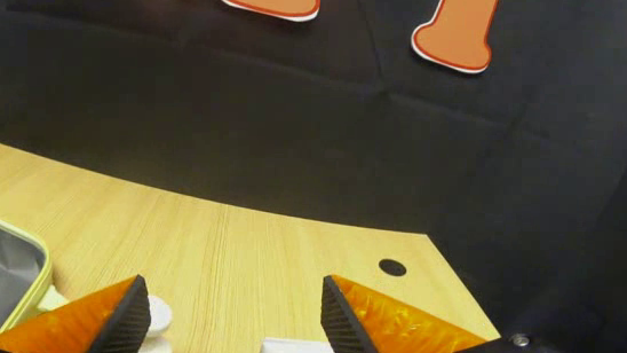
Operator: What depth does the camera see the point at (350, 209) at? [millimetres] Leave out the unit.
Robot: 691
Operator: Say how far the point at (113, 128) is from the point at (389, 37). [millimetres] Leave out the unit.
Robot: 493
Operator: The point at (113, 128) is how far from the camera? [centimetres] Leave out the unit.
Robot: 55.7
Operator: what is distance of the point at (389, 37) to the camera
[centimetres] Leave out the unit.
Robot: 52.3
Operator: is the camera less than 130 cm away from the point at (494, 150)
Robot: Yes.
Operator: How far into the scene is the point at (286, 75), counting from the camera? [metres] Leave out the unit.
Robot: 0.539
